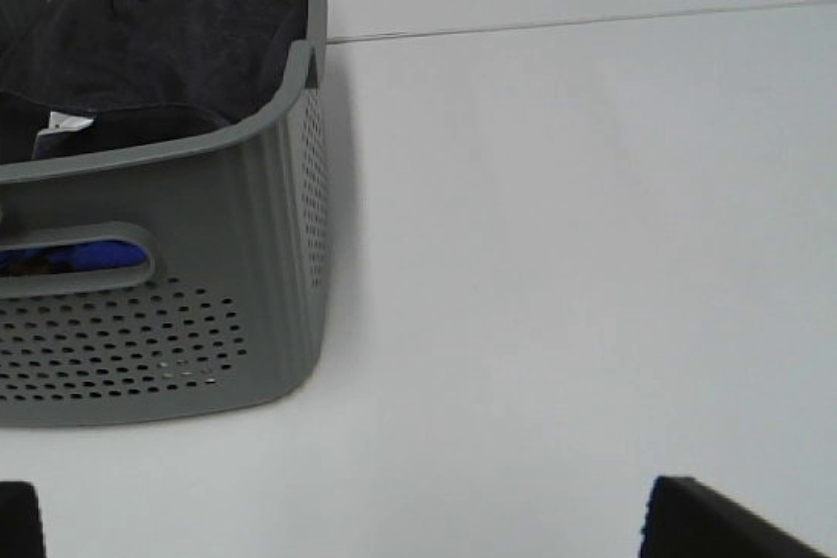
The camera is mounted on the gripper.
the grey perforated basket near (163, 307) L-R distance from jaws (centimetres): 8.1 to the left
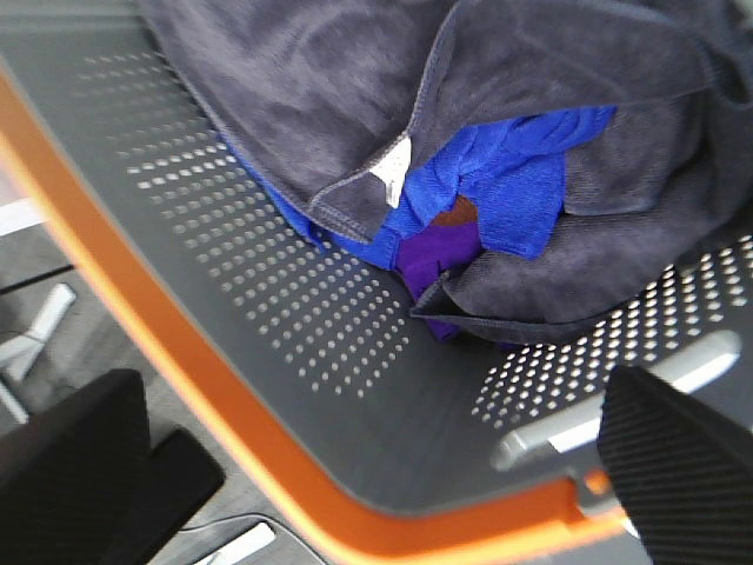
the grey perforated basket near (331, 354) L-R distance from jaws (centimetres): 2.2 to the left
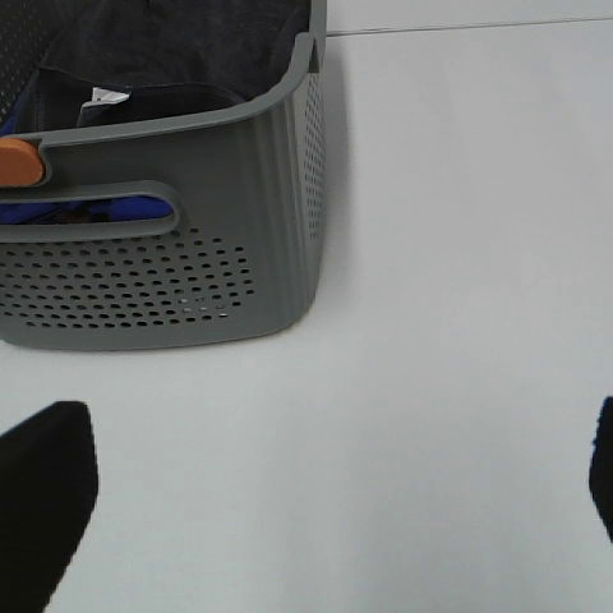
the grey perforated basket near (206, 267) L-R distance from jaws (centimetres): 7.7 to the left
